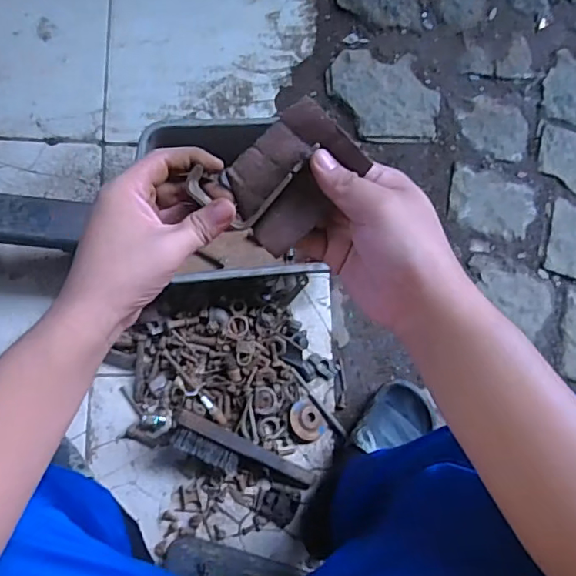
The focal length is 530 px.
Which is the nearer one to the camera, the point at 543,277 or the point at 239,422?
the point at 239,422

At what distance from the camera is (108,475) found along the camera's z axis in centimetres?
81.7

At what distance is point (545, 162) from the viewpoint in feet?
3.389

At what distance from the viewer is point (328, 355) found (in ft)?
3.001

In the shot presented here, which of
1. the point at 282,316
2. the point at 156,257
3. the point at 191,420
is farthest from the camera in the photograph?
the point at 282,316

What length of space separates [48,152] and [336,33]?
1.876 ft

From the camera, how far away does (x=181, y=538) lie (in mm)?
811

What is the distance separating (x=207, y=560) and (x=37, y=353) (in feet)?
1.690

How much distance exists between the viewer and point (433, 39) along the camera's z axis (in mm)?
1024

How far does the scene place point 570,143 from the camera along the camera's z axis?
3.418ft

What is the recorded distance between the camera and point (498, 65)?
103.1 centimetres

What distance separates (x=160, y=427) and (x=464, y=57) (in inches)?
34.20

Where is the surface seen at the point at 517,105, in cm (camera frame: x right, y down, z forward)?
(43.1, -34.5, 103.1)

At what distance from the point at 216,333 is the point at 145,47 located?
53.5 centimetres

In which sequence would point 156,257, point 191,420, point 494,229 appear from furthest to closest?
point 494,229 → point 191,420 → point 156,257

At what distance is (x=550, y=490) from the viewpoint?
353mm

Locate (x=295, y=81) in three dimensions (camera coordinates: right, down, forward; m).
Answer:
(0.012, -0.382, 0.975)

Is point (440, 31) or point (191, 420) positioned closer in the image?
point (191, 420)

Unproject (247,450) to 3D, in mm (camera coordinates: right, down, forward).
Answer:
(-62, 245, 808)

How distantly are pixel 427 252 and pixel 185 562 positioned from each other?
1.899ft

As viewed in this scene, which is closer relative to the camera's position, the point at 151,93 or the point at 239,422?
the point at 239,422

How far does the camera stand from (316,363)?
35.64 inches

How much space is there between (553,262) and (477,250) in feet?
0.447
